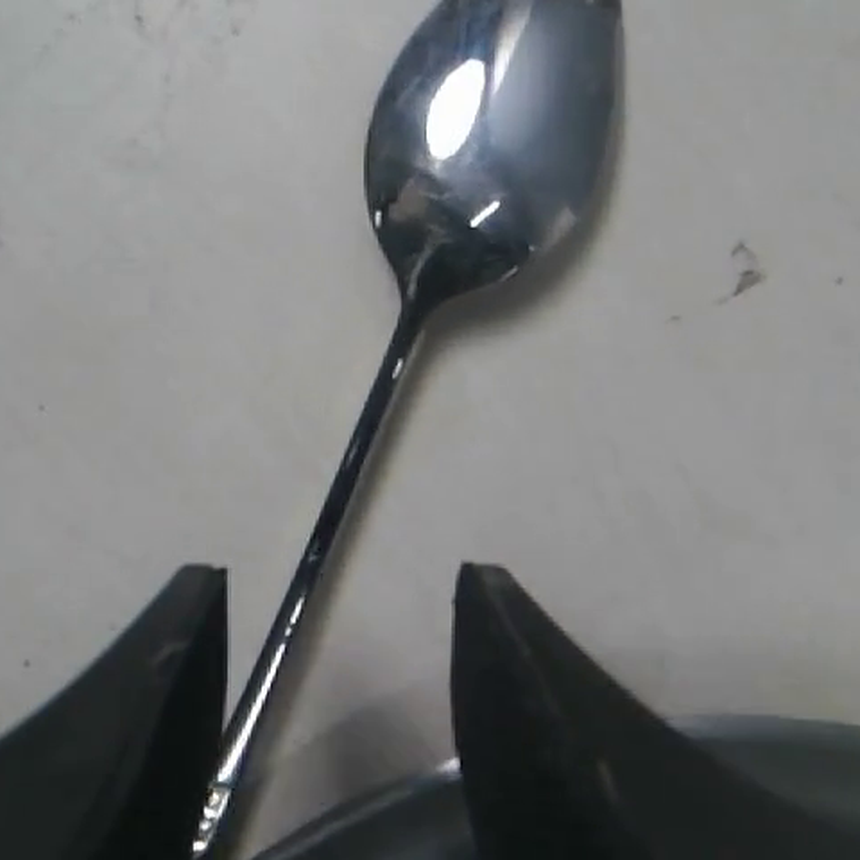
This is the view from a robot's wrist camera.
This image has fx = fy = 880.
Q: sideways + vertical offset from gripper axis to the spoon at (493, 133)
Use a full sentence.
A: In the end effector's frame, pointing the fingers straight at the spoon at (493, 133) calls for a shift of 2.5 cm right and 6.1 cm up.
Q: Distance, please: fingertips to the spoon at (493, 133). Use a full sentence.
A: The spoon at (493, 133) sits 8.3 cm from the gripper's fingertips.
